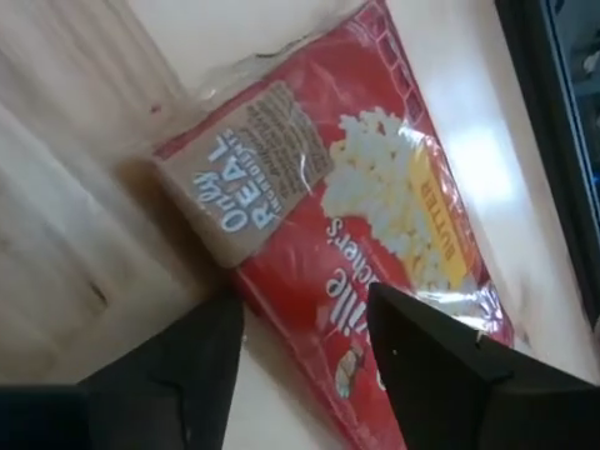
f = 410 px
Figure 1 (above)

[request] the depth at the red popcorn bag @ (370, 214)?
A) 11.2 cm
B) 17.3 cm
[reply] A)
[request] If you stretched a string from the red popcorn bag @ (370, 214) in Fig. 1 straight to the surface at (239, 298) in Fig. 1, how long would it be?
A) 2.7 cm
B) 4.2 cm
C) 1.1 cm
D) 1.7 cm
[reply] B)
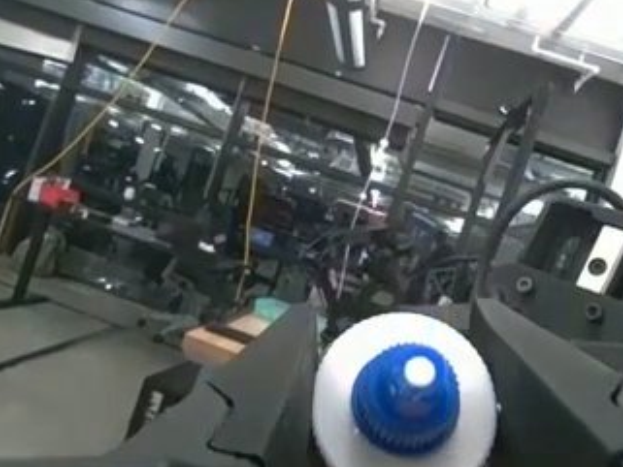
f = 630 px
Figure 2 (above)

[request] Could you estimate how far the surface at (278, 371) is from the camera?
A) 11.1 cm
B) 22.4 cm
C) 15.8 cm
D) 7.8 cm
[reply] D)
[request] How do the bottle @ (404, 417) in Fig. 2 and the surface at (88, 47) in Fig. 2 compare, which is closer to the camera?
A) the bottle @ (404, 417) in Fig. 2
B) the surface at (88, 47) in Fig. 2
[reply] A)
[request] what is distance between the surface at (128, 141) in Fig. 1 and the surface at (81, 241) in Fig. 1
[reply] 2.3 cm
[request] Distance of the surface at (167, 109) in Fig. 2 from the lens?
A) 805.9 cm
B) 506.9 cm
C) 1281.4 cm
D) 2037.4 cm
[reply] B)
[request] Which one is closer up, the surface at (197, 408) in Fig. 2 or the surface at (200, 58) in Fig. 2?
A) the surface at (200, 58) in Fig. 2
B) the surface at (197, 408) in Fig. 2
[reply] B)
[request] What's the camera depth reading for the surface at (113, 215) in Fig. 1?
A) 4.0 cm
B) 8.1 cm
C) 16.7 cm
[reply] B)
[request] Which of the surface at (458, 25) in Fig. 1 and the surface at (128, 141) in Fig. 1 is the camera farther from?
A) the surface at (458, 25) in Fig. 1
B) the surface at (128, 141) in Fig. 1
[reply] A)
